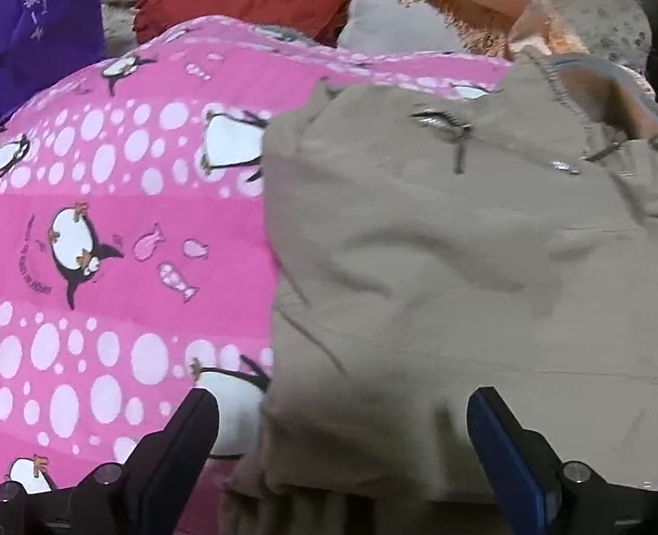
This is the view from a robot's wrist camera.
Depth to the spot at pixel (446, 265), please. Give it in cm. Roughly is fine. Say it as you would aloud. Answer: Fifteen centimetres
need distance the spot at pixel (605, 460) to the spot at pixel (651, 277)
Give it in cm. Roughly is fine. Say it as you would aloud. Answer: Ten centimetres
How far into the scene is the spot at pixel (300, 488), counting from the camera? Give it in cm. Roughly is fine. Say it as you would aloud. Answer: Twelve centimetres
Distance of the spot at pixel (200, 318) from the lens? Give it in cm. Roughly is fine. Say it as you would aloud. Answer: Eighteen centimetres
